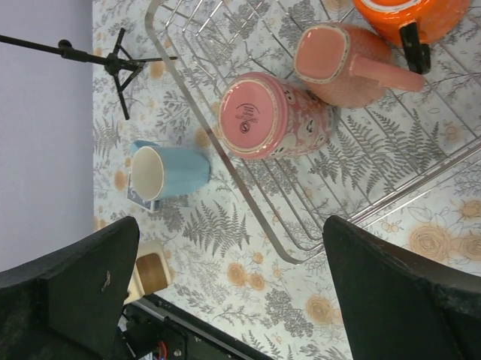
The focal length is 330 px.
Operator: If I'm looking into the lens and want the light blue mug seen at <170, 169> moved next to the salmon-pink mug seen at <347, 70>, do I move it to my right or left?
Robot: left
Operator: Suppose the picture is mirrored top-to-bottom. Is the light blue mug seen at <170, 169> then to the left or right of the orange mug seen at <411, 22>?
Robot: left
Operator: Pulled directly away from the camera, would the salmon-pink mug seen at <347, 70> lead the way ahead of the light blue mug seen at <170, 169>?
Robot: no
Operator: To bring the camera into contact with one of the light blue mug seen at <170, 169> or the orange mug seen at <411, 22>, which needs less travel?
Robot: the orange mug
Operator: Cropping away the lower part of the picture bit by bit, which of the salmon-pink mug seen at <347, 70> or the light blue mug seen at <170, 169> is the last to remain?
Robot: the salmon-pink mug
